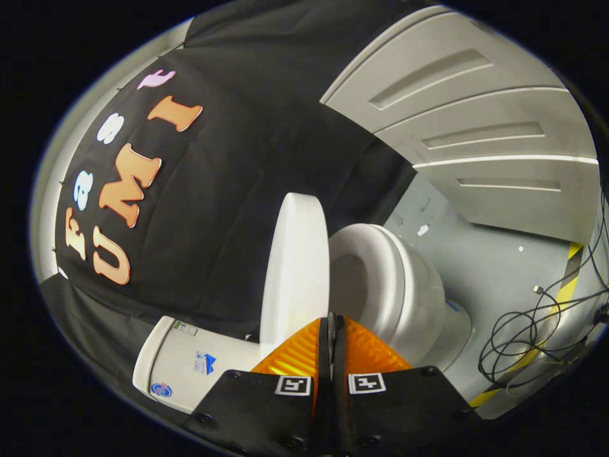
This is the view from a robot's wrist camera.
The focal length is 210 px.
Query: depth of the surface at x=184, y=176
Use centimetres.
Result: approx. 77.4 centimeters
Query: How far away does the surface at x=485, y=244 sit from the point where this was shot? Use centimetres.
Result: approx. 43.6 centimeters
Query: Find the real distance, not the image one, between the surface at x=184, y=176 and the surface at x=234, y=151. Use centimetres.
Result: approx. 25.2 centimeters
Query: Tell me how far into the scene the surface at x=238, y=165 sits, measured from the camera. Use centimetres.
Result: approx. 81.8 centimeters
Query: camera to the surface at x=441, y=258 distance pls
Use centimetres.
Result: approx. 56.7 centimeters
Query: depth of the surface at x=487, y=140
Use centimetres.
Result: approx. 18.3 centimeters
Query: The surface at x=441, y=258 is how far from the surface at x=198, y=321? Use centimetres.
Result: approx. 120.6 centimeters
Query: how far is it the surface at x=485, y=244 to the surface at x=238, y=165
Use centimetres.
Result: approx. 96.0 centimeters
